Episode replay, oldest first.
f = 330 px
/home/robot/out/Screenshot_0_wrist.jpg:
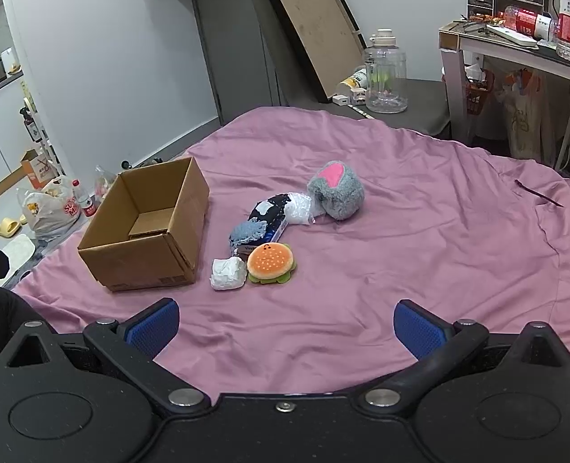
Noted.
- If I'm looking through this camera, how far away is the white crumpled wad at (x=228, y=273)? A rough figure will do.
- Around 0.41m
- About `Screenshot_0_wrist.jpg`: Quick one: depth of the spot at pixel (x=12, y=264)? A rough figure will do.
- Around 1.22m
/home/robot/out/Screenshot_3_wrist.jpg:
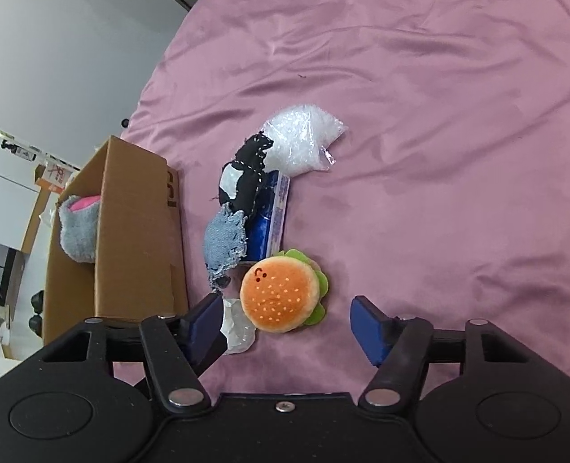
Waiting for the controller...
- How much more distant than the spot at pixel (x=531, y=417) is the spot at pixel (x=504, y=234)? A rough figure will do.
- Around 0.12m
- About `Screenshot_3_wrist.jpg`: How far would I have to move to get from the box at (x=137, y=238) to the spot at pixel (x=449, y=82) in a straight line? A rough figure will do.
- Around 0.28m
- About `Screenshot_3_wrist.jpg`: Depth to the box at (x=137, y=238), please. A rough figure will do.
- Around 0.27m
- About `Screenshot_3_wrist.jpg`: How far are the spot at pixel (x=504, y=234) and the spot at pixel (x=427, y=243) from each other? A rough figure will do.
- Around 0.05m
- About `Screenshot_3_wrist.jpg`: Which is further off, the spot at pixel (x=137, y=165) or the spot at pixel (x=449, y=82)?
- The spot at pixel (x=137, y=165)
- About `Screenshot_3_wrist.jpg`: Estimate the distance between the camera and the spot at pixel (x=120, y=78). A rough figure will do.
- Around 1.22m
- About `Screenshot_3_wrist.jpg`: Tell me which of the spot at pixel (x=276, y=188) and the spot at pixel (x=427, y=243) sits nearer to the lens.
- The spot at pixel (x=427, y=243)
